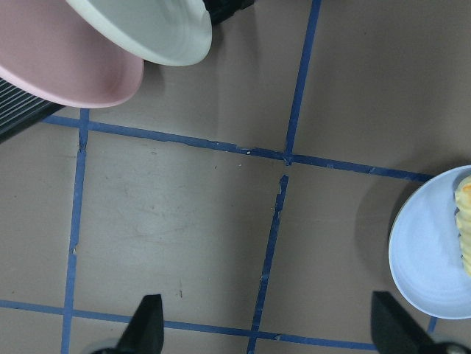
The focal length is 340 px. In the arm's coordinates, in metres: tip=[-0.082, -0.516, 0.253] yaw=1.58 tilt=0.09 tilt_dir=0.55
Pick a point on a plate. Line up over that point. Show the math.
Plate: pixel (430, 276)
Spot straight below the gripper: (237, 186)
Error right in the picture ≈ 0.254 m
Error up in the picture ≈ -0.125 m
Picture right, in the arm's axes = (cos(yaw), sin(yaw)) = (cos(1.58), sin(1.58)) = (-0.009, 1.000)
Picture up, in the arm's axes = (-sin(yaw), cos(yaw)) = (-1.000, -0.009)
Move = error right × picture right + error up × picture up = 0.254 × (-0.009, 1.000) + (-0.125) × (-1.000, -0.009) = (0.123, 0.255) m
Goal = tip + move = (-0.082, -0.516) + (0.123, 0.255) = (0.041, -0.261) m
Length of the move = √(0.123² + 0.255²) = 0.283 m
Already lined up (within 0.02 m)? 0.283 ≥ 0.02, so no
